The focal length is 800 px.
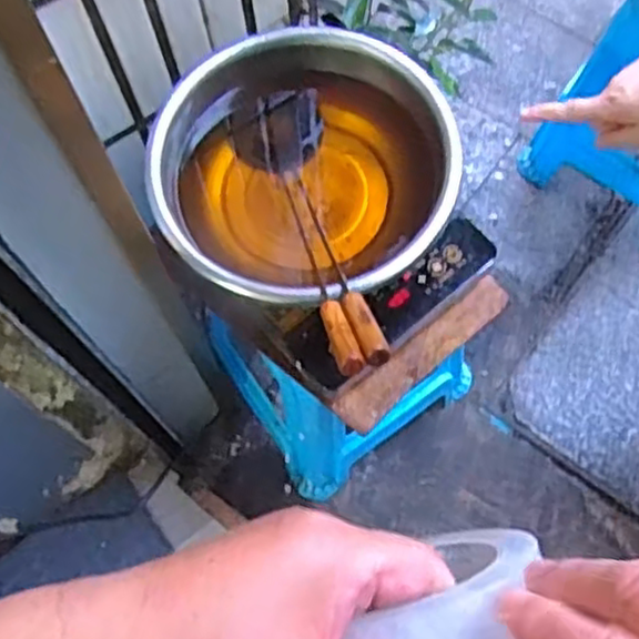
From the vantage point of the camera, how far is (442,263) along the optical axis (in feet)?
3.231

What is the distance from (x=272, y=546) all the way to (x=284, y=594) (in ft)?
0.051

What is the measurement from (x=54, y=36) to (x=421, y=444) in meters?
0.905

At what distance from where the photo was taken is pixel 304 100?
1.251 metres

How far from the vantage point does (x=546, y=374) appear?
4.837 feet

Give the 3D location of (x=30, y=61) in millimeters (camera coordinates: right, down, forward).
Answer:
(-204, -182, 570)

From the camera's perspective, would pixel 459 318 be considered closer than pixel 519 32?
Yes

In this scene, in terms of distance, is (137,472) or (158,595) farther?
(137,472)

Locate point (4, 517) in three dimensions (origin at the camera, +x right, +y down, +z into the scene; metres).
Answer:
(-0.473, 0.298, 1.215)

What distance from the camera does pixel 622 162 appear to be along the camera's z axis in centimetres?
147.9

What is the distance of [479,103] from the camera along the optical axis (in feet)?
5.661

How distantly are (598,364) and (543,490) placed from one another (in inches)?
10.38

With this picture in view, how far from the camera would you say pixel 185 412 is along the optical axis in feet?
3.982

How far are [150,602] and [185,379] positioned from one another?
36.43 inches

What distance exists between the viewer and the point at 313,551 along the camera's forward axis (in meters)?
0.257

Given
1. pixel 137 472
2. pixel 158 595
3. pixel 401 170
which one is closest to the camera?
pixel 158 595

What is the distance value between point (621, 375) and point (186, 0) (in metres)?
1.005

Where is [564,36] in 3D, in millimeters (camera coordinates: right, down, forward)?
(553, -640, 1792)

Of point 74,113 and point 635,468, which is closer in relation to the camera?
point 74,113

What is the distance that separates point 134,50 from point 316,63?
0.219m

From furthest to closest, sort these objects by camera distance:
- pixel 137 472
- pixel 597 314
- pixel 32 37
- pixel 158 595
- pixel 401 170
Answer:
pixel 597 314, pixel 137 472, pixel 401 170, pixel 32 37, pixel 158 595

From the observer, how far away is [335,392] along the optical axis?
3.175 ft

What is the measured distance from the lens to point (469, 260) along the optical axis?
0.981m
